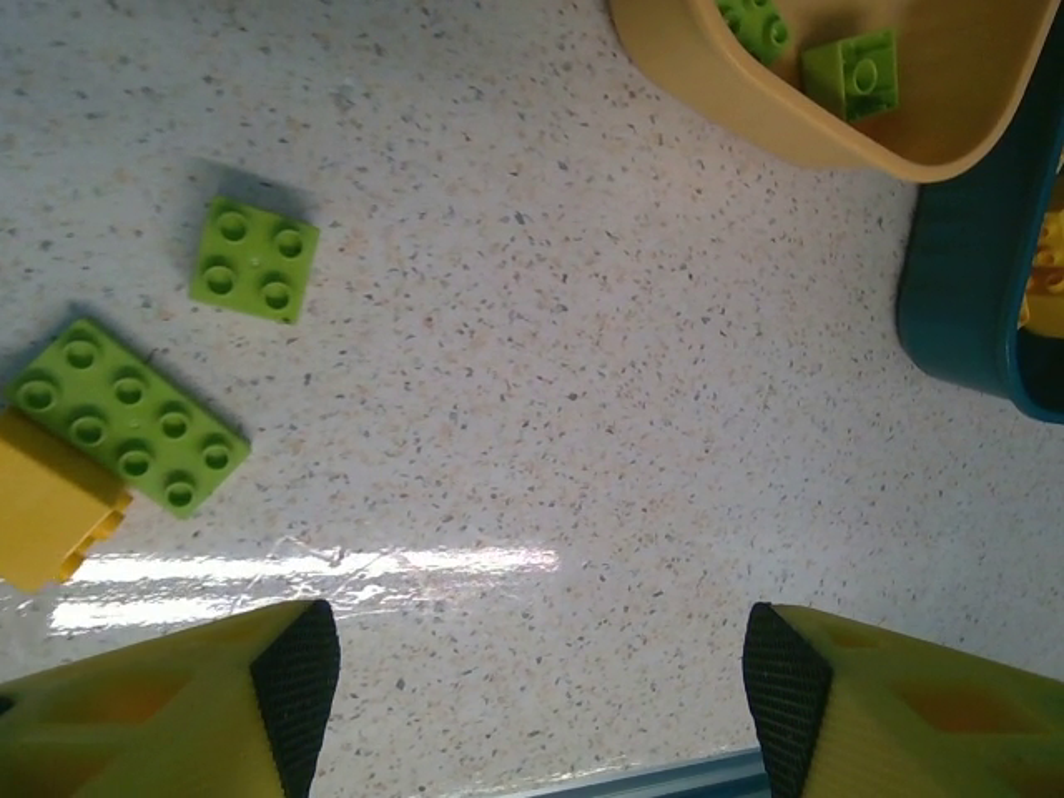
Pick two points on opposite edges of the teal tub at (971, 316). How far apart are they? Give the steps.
Actual size ≈ 6.3 cm
Opposite edges: (913, 212), (1048, 212)
Size in the image = 1048 − 913 = 135 px
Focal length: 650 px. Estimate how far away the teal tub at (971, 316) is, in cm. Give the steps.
Distance from the camera = focal length × actual size / size in the image = 650 × 6.3 / 135 = 30.3 cm
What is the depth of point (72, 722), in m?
0.060
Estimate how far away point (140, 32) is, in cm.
18.6
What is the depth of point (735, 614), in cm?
33.0
